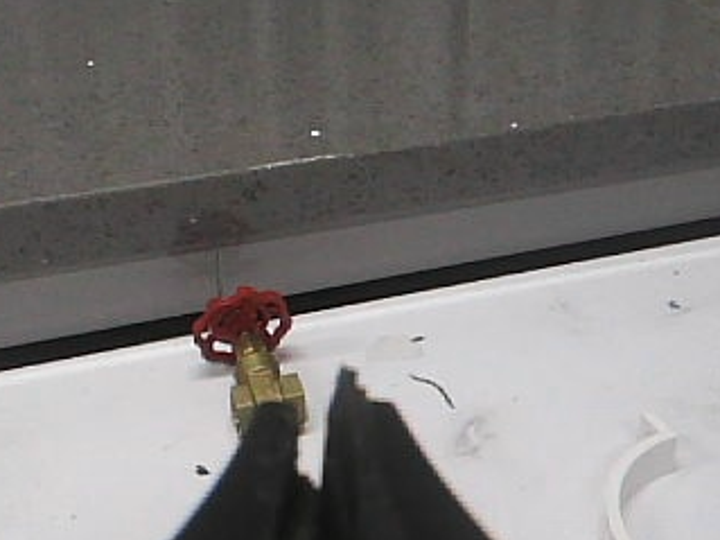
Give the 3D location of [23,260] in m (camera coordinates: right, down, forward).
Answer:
(-0.173, -0.005, 0.566)

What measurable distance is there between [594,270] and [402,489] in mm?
579

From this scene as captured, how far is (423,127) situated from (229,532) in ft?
1.75

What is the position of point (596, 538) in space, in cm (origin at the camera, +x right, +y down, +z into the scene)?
(10.0, 11.3, 47.5)

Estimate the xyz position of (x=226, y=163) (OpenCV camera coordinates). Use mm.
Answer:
(-71, -56, 584)

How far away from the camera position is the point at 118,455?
52.8 centimetres

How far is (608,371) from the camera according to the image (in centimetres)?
57.5

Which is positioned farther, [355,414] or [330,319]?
[330,319]

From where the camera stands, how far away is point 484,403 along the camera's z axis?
21.88 inches

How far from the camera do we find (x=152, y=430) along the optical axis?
54.4cm

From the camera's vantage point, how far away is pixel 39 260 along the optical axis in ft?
1.86

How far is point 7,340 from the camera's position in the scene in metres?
0.59

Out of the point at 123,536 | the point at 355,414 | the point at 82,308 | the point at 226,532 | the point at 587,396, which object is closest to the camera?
the point at 226,532

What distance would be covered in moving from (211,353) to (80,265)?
8.3 centimetres

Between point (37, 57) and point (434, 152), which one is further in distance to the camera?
point (37, 57)

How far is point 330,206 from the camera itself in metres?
0.60

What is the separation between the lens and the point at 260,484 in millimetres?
103

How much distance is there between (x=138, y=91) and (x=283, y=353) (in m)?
0.20

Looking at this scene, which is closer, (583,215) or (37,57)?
(583,215)

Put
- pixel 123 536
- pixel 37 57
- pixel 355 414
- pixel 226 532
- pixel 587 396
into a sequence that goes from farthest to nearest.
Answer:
pixel 37 57, pixel 587 396, pixel 123 536, pixel 355 414, pixel 226 532

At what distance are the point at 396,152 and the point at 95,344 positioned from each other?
0.640ft

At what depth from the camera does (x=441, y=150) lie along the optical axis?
1.973ft
